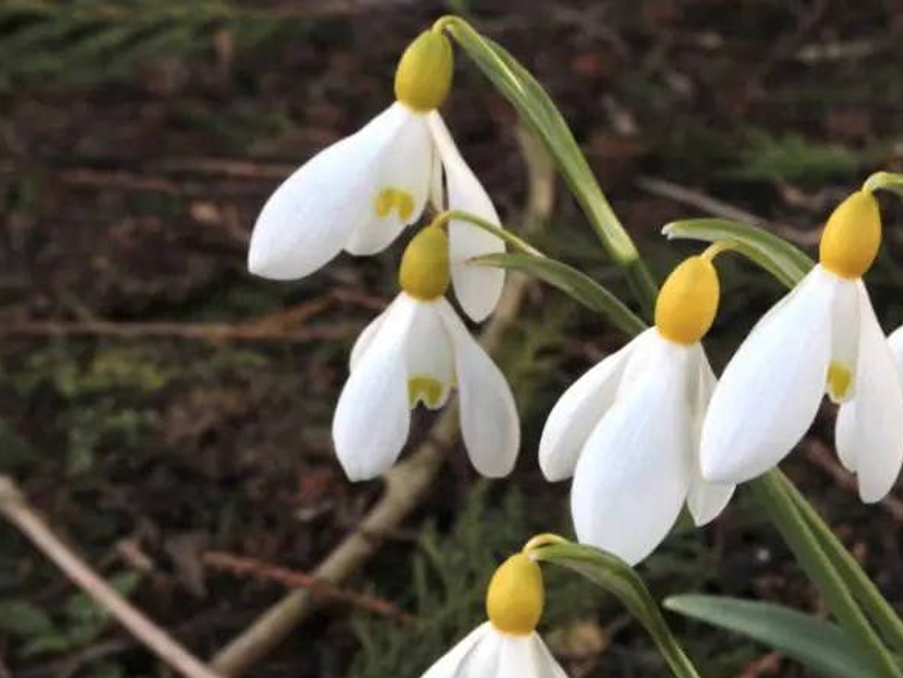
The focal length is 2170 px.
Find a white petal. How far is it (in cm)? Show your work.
Position in the image: (638, 461)
Edge pixels: (610, 550), (672, 343)
Span in pixels = sqrt((672 - 610)**2 + (550 - 343)**2) = 216 px
True span ~ 2.1 cm
Distance from the camera = focal length * true span / span in pixels = 2170 * 2.1 / 216 = 21.1 cm
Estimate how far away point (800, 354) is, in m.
0.200
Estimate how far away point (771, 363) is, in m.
0.200
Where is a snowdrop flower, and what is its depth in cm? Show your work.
Position in the image: (814, 368)
Edge pixels: (749, 479), (875, 201)
Span in pixels = sqrt((875 - 749)**2 + (479 - 201)**2) = 305 px
True span ~ 2.8 cm
Distance from the camera = focal length * true span / span in pixels = 2170 * 2.8 / 305 = 19.9 cm
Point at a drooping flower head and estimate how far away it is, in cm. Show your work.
Position in the image: (641, 427)
Edge pixels: (604, 547), (696, 257)
Span in pixels = sqrt((696 - 604)**2 + (547 - 257)**2) = 304 px
True span ~ 3.0 cm
Distance from the camera = focal length * true span / span in pixels = 2170 * 3.0 / 304 = 21.4 cm
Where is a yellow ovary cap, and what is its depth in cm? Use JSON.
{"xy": [687, 301], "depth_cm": 21.1}
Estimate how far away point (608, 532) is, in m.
0.211
